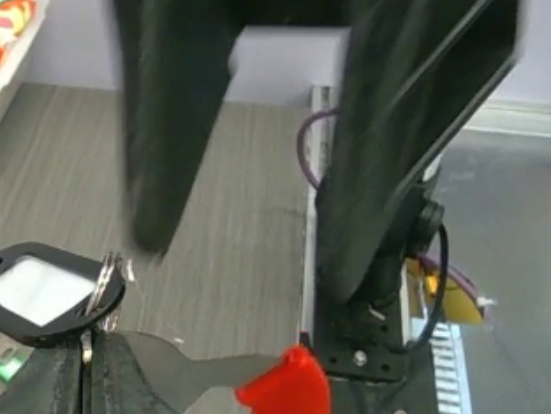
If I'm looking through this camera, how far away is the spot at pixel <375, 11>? 14.7 cm
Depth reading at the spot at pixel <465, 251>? 74.6 cm
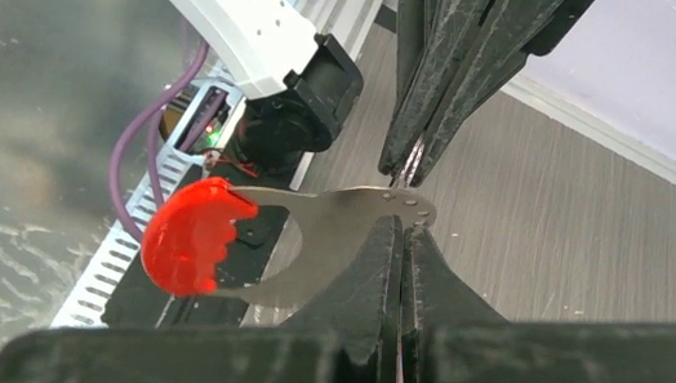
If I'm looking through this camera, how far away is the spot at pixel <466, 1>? 15.1 cm
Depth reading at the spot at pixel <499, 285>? 57.6 cm
